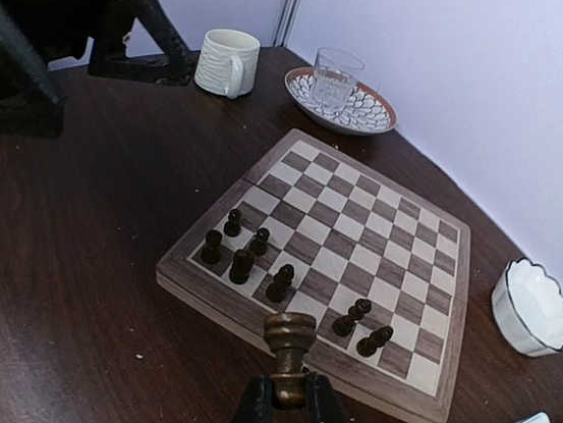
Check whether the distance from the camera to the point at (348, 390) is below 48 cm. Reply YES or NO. YES.
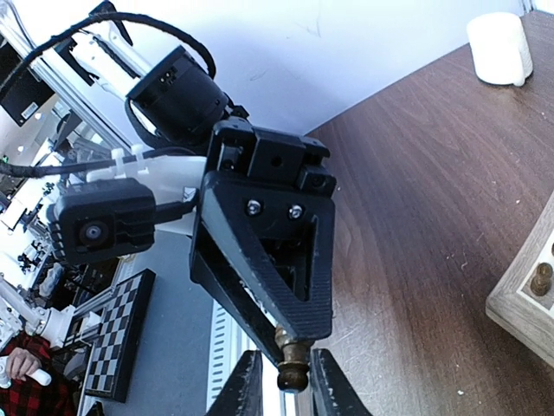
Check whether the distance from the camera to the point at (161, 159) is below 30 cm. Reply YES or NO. YES.
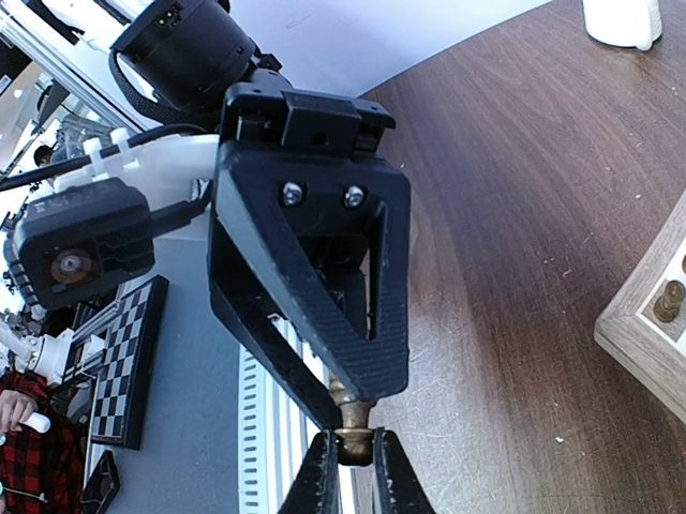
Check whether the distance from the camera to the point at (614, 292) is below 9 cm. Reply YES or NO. NO.
